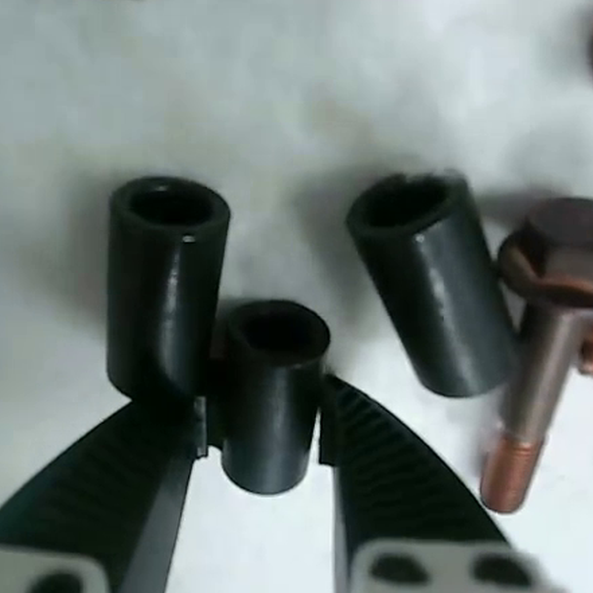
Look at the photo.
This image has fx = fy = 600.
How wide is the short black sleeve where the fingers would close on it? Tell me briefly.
The short black sleeve is roughly 1.8cm across.
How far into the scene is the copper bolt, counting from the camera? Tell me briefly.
Measured from the camera, the copper bolt is 10.0cm away.
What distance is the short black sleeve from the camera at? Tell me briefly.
From the viewpoint of this photo, the short black sleeve is 10.6cm away.
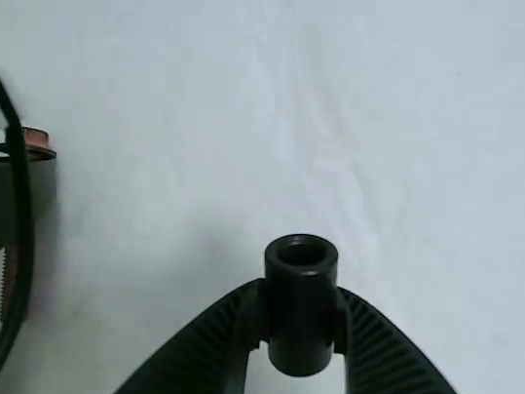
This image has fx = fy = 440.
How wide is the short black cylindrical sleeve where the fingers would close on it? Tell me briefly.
The short black cylindrical sleeve is roughly 2.2cm across.
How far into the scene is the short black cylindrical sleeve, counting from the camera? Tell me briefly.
Measured from the camera, the short black cylindrical sleeve is 11.4cm away.
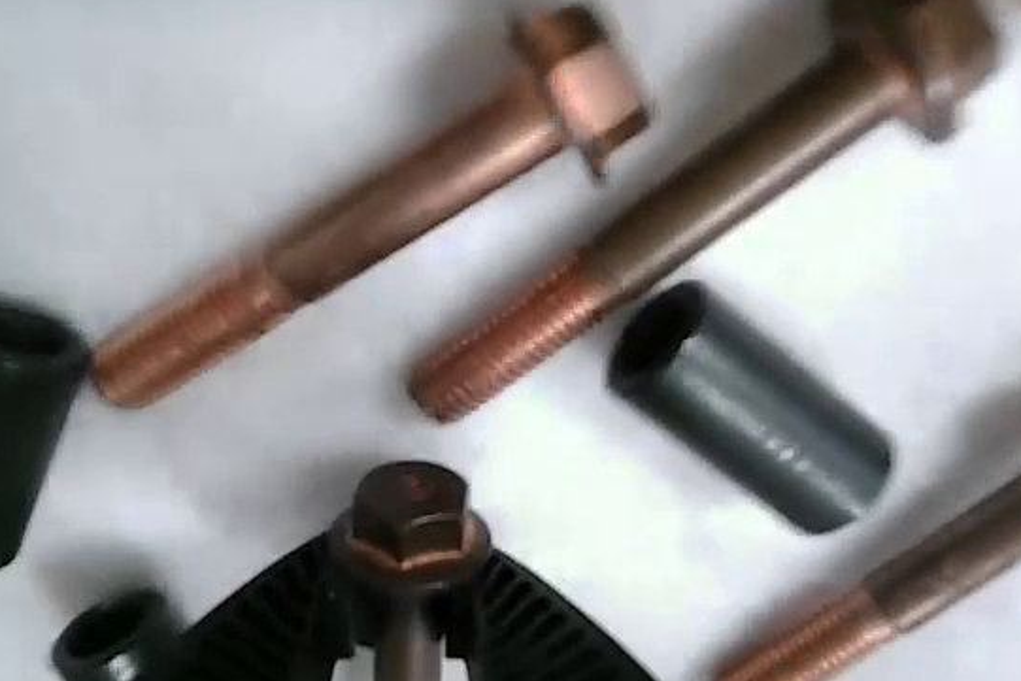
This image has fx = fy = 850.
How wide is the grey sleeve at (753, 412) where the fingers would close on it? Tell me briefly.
The grey sleeve at (753, 412) is roughly 1.6cm across.
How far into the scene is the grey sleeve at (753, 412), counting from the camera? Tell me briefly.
Measured from the camera, the grey sleeve at (753, 412) is 10.6cm away.
